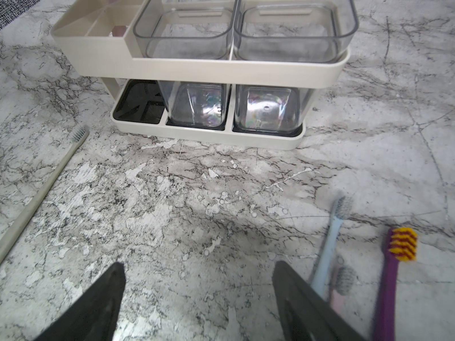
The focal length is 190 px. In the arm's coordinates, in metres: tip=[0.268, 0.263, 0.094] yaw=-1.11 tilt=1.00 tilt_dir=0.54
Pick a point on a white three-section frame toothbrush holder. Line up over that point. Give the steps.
White three-section frame toothbrush holder: pixel (269, 50)
Going straight down, the gripper lands at: (211, 280)
Error right in the picture ≈ 0.051 m
Error up in the picture ≈ 0.124 m
Picture right, in the arm's axes = (cos(yaw), sin(yaw)) = (cos(-1.11), sin(-1.11)) = (0.445, -0.896)
Picture up, in the arm's axes = (-sin(yaw), cos(yaw)) = (0.896, 0.445)
Move = error right × picture right + error up × picture up = 0.051 × (0.445, -0.896) + 0.124 × (0.896, 0.445) = (0.134, 0.009) m
Goal = tip + move = (0.268, 0.263) + (0.134, 0.009) = (0.402, 0.272) m
Distance to move = √(0.134² + 0.009²) = 0.134 m
Lined up to begin with (within 0.02 m)? 0.134 ≥ 0.02, so no
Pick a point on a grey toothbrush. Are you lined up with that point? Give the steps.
Grey toothbrush: pixel (80, 134)
Going straight down, the gripper lands at: (211, 280)
Error right in the picture ≈ -0.166 m
Error up in the picture ≈ 0.154 m
Picture right, in the arm's axes = (cos(yaw), sin(yaw)) = (cos(-1.11), sin(-1.11)) = (0.445, -0.896)
Picture up, in the arm's axes = (-sin(yaw), cos(yaw)) = (0.896, 0.445)
Move = error right × picture right + error up × picture up = -0.166 × (0.445, -0.896) + 0.154 × (0.896, 0.445) = (0.064, 0.217) m
Goal = tip + move = (0.268, 0.263) + (0.064, 0.217) = (0.332, 0.480) m
Distance to move = √(0.064² + 0.217²) = 0.226 m
Lined up (within 0.02 m)? 0.226 ≥ 0.02, so no
